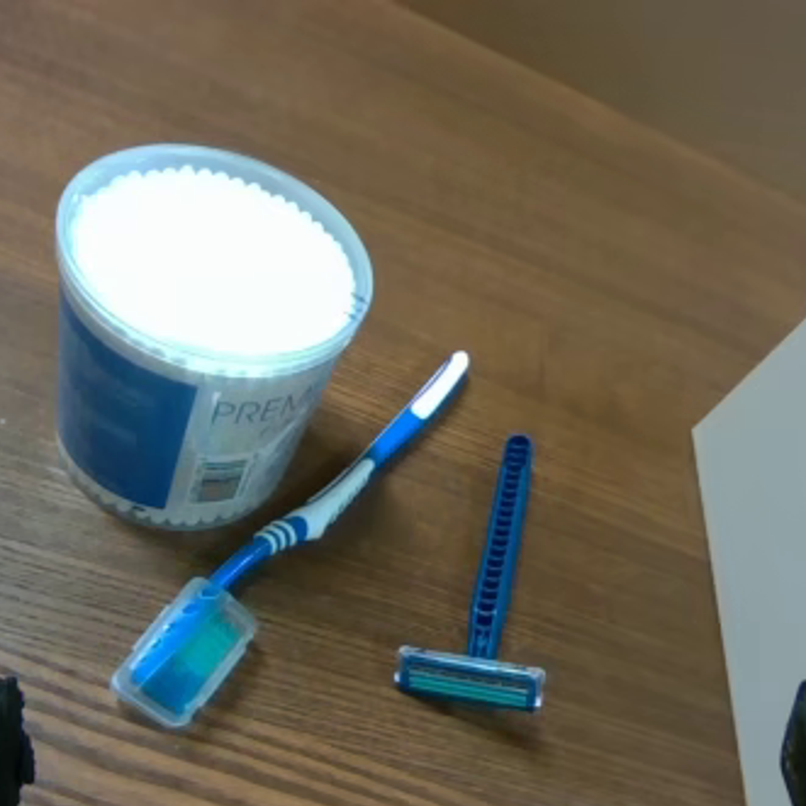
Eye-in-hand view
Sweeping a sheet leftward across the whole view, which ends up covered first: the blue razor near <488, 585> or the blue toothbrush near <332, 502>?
the blue razor
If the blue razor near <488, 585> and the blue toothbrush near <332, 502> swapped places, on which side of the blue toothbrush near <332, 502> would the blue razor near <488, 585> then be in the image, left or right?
left
